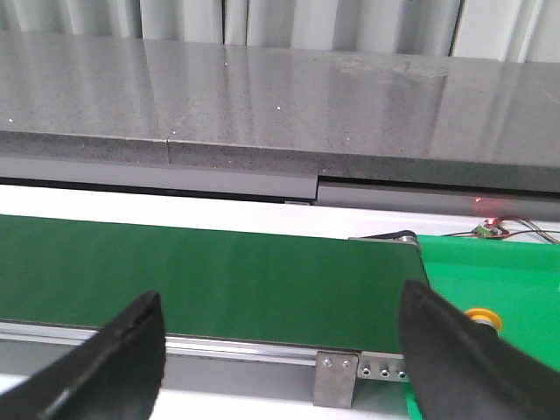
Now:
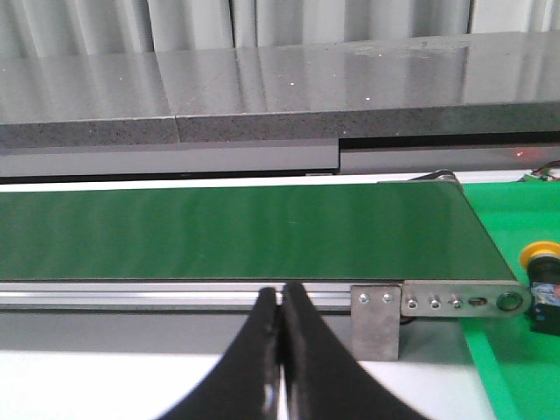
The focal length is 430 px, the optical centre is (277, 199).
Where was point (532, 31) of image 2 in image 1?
[508, 61]
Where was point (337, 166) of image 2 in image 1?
[314, 197]
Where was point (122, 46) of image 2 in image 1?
[109, 26]
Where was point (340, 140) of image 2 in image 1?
[319, 176]
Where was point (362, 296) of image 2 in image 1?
[326, 360]
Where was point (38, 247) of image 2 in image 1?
[42, 287]
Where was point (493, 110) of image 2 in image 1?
[457, 165]
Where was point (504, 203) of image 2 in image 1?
[456, 256]
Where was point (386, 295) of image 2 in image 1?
[345, 361]
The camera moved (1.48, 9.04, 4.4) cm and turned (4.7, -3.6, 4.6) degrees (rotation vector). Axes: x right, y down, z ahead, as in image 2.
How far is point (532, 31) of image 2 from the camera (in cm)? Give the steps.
In image 1: (508, 61)
Lens distortion: small
Corrected for the turn = (508, 61) rotated by (-4.7, 3.6, -4.6) degrees = (527, 76)
Parallax in y = 76 − 31 = 45 px
Pixels from centre = 76 − 199 = -123 px
Depth = (focal length × move down − pixels from centre × move ahead) ÷ parallax = (430 × 9.04 − (-123) × 4.4) ÷ 45 = (3887.2 − (-541.2)) ÷ 45 = 4428.4 ÷ 45 = 98.4 cm
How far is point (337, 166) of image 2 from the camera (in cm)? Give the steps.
In image 1: (314, 197)
Lens distortion: small
Corrected for the turn = (314, 197) rotated by (-4.7, 3.6, -4.6) degrees = (343, 228)
Parallax in y = 228 − 166 = 62 px
Pixels from centre = 228 − 199 = 29 px
Depth = (focal length × move down − pixels from centre × move ahead) ÷ parallax = (430 × 9.04 − 29 × 4.4) ÷ 62 = (3887.2 − 127.6) ÷ 62 = 3759.6 ÷ 62 = 60.6 cm
